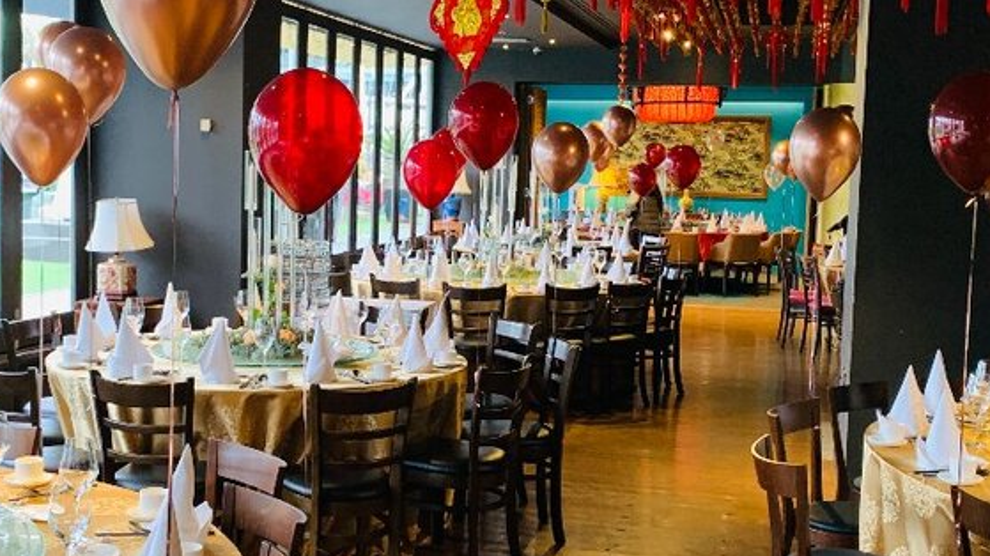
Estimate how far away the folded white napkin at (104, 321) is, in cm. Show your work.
Endpoints: (99, 296), (111, 343)
Real size ~ 25.5 cm
Size in pixels = sqrt((111 - 99)**2 + (343 - 296)**2) = 49 px
Focal length ~ 1260 px
Depth = focal length * real size / size in pixels = 1260 * 25.5 / 49 = 655.7 cm
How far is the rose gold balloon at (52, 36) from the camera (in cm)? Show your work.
Endpoints: (70, 20), (37, 64)
Real size ~ 30.7 cm
Size in pixels = sqrt((70 - 37)**2 + (64 - 20)**2) = 55 px
Depth = focal length * real size / size in pixels = 1260 * 30.7 / 55 = 703.3 cm
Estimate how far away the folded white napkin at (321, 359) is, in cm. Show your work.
Endpoints: (318, 326), (318, 384)
Real size ~ 25.7 cm
Size in pixels = 384 - 326 = 58 px
Depth = focal length * real size / size in pixels = 1260 * 25.7 / 58 = 558.3 cm
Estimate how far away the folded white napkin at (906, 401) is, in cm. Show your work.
Endpoints: (912, 368), (890, 420)
Real size ~ 21.5 cm
Size in pixels = sqrt((912 - 890)**2 + (420 - 368)**2) = 56 px
Depth = focal length * real size / size in pixels = 1260 * 21.5 / 56 = 483.8 cm
